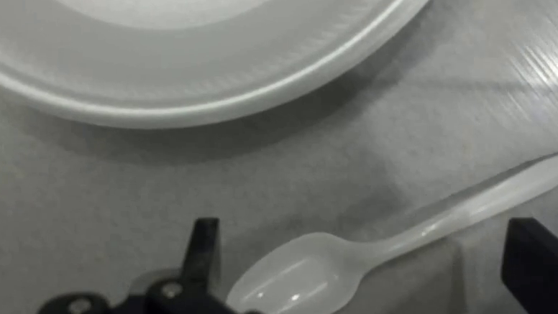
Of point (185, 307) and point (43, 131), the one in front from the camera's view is point (185, 307).
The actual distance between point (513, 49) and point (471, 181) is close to 4.8 centimeters.
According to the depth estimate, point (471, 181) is 19.2 centimeters from the camera.
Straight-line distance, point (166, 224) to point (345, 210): 6.7 centimeters.
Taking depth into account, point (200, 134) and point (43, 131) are 6.0 centimeters apart.
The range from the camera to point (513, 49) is 18.8 centimeters.
